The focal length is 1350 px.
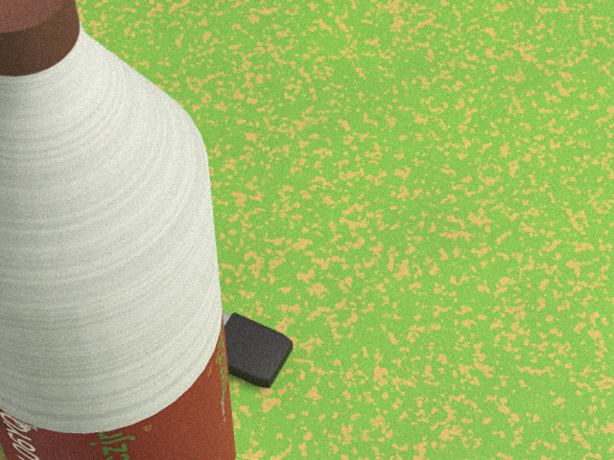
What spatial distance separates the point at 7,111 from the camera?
1.115 feet

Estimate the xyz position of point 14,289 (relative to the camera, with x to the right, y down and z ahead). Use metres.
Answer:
(-0.079, 0.016, 0.364)

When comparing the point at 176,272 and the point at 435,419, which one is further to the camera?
the point at 435,419

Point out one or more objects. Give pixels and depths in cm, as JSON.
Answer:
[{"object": "plug", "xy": [254, 350], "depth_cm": 61.4}]

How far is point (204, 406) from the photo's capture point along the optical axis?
46.2cm

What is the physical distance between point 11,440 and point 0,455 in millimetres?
145

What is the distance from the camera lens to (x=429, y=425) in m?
0.604

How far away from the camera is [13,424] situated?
1.442 feet

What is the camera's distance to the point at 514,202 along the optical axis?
67.2 centimetres

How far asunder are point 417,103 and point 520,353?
0.155m

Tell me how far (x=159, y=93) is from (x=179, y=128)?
12 millimetres

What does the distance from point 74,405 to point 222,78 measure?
1.091 ft

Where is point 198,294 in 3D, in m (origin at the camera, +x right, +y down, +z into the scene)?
(-0.033, 0.020, 0.408)

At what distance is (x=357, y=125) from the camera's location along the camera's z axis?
700mm

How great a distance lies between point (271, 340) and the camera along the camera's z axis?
0.617 m

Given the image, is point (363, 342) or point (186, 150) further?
point (363, 342)

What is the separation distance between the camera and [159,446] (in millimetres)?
454

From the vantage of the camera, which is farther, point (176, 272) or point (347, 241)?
point (347, 241)
